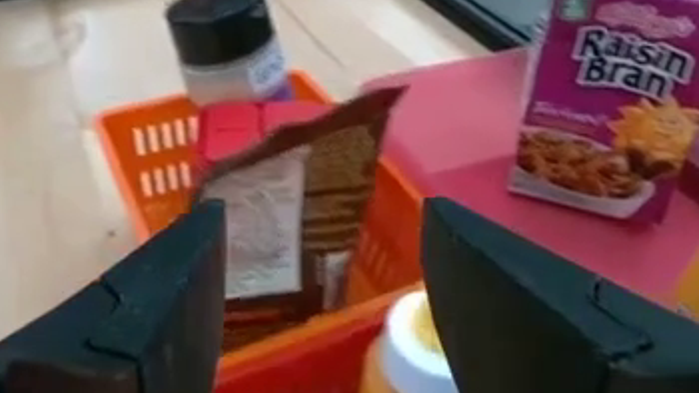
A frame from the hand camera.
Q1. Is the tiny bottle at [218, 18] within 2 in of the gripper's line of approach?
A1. Yes

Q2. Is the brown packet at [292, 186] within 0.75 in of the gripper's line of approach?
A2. No

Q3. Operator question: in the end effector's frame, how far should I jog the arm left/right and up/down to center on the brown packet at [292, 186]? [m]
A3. right 0.001, then down 0.042

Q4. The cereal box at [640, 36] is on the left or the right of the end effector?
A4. right

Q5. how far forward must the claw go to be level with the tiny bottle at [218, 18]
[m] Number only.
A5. 0.163

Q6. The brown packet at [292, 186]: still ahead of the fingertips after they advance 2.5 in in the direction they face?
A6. Yes

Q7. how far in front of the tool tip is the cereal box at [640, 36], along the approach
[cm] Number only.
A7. 17.6

